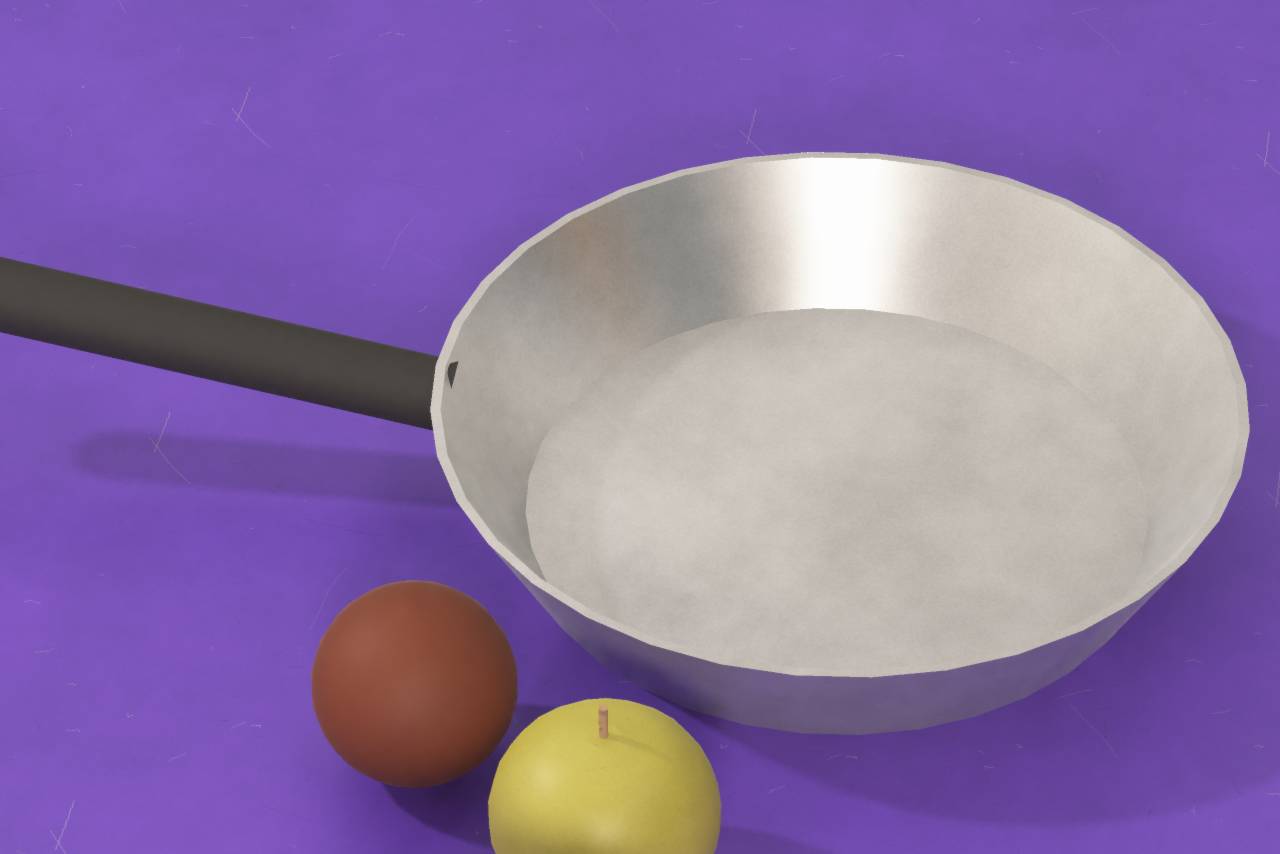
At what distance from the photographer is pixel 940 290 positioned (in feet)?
4.80

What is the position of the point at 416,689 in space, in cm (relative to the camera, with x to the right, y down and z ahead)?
(-6.1, 7.2, 127.5)

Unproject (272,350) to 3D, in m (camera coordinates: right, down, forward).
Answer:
(-0.109, -0.023, 1.381)

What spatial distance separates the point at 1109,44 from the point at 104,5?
0.34m

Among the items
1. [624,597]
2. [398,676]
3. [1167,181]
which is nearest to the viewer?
[398,676]

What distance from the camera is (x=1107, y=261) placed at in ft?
4.70

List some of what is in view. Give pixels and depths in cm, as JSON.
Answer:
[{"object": "pan", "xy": [788, 427], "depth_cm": 142.6}]

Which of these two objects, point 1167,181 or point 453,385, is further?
point 1167,181

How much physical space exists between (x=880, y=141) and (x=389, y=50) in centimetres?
17.3

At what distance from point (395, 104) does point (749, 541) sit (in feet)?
0.83

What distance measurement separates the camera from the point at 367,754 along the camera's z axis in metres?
1.28

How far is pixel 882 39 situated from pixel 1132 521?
0.26 meters

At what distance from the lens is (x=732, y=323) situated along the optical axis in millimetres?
1465

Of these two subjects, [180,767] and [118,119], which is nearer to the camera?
[180,767]

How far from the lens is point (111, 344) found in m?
1.38

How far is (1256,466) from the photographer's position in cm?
141.7

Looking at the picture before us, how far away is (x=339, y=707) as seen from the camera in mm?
1283

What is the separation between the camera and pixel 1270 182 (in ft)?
5.00
